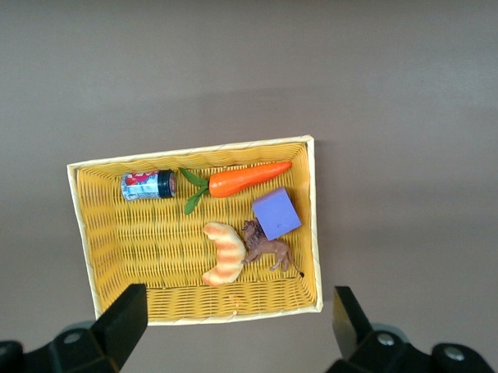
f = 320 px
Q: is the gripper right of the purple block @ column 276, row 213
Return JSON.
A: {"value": false}
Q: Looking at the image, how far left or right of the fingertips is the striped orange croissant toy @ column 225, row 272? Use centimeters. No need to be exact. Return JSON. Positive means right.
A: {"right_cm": -5}
